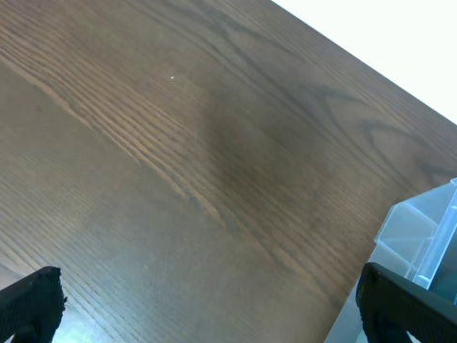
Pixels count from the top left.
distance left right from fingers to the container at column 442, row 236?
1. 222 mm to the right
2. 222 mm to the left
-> 1. 222 mm to the right
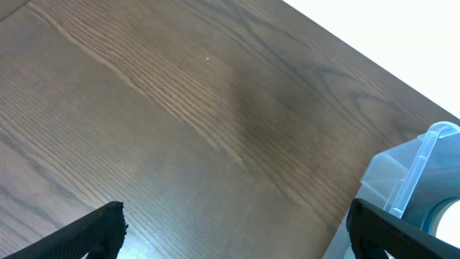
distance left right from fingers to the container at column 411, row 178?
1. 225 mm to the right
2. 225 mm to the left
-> 1. 225 mm to the right
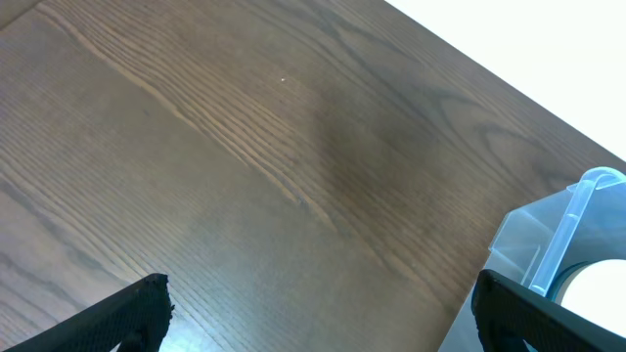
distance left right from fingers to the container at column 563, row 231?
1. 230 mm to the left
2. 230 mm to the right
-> 2. 230 mm to the right
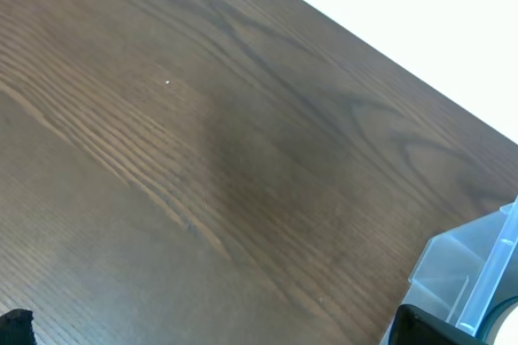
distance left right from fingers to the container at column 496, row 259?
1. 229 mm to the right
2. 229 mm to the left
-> 1. 229 mm to the right
